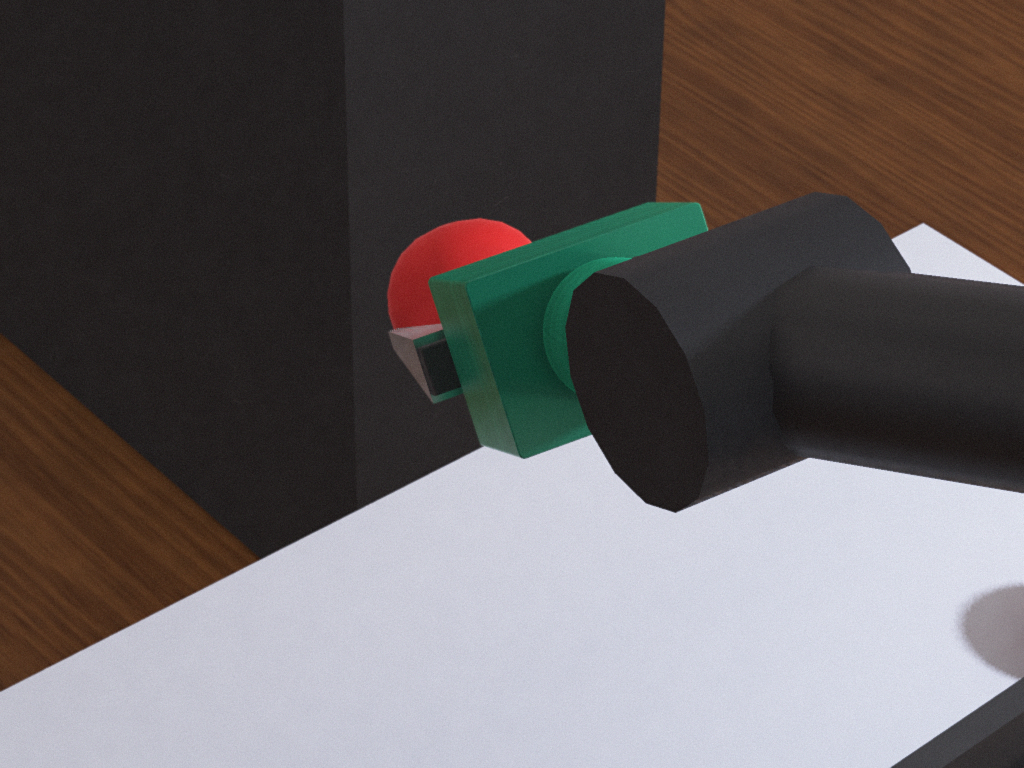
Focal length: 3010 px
(1) Which is farther away in this picture, pixel (998, 738) or pixel (911, 507)?
Solution: As for pixel (998, 738) and pixel (911, 507), the farther away is pixel (911, 507).
(2) Which is farther away in this picture, pixel (651, 13) or pixel (130, 638)?
Solution: As for pixel (651, 13) and pixel (130, 638), the farther away is pixel (651, 13).
(3) Which is farther away in this picture, pixel (944, 263) or pixel (648, 470)?
Solution: As for pixel (944, 263) and pixel (648, 470), the farther away is pixel (944, 263).
(4) Judging from the image, how far is pixel (998, 738) from pixel (648, 470)? No need to be exact.
Solution: The distance separating pixel (998, 738) and pixel (648, 470) is roughly 0.4 meters.
(5) What distance is pixel (502, 566) from the camera at? No need to be exact.
Solution: The distance from the camera to pixel (502, 566) is 1.3 meters.
